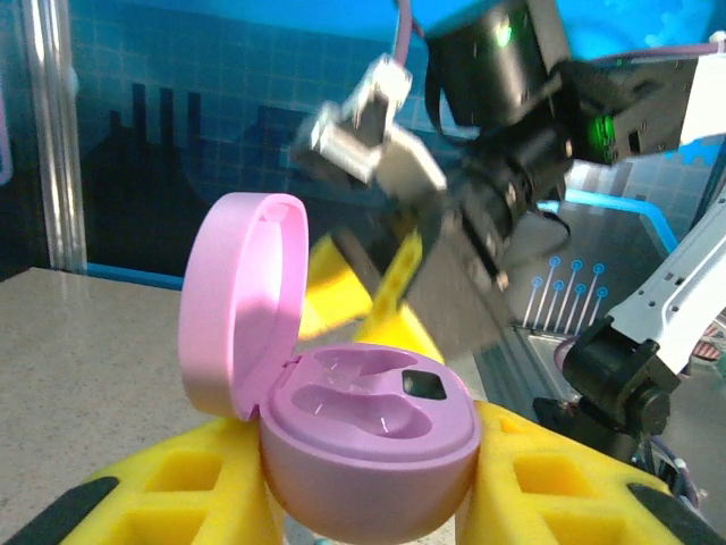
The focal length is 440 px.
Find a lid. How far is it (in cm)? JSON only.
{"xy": [218, 320], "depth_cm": 6.5}
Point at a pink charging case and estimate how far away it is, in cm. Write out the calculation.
Position in the image: (371, 428)
Edges: (194, 245), (442, 523)
Apparent span = √((442 - 194)² + (523 - 245)²) = 373 px
Physical span ≈ 6.0 cm
Distance = focal length × physical span / apparent span = 440 × 6.0 / 373 = 7.1 cm
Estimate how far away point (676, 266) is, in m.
0.396
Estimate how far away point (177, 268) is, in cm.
76.3
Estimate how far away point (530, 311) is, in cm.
74.3
